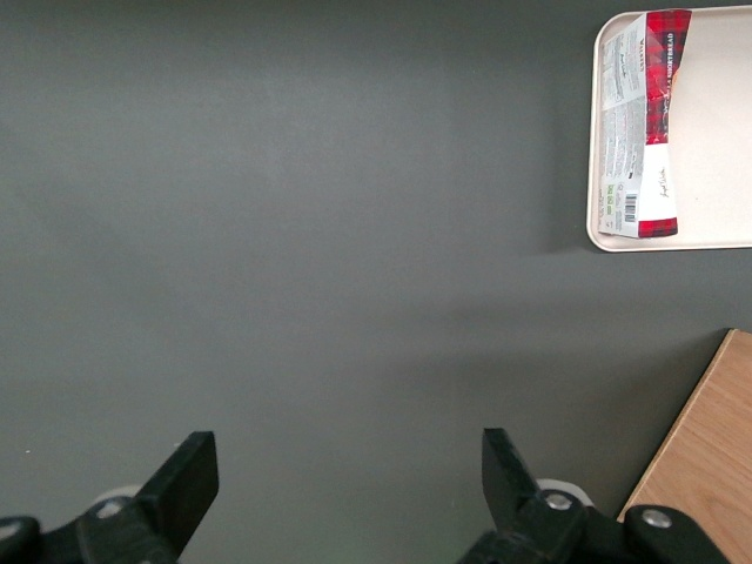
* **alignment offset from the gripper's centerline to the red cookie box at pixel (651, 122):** 27.2 cm to the right and 16.3 cm up.
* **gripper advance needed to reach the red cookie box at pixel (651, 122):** 29.6 cm.
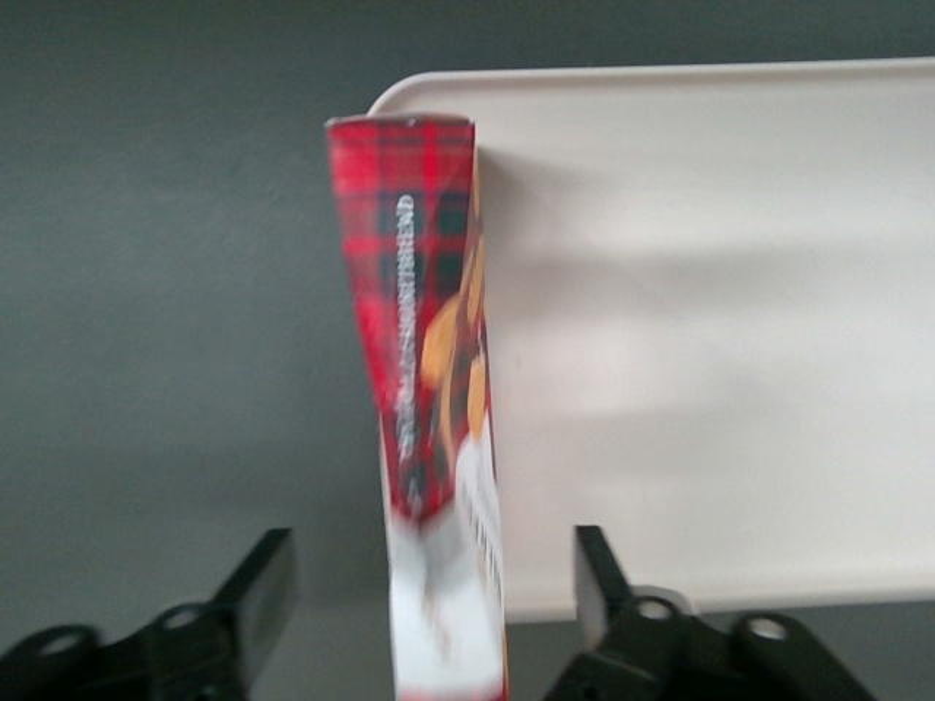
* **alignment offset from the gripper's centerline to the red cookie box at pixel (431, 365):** 0.0 cm to the right and 4.9 cm up.
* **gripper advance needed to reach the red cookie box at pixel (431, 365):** 1.1 cm.
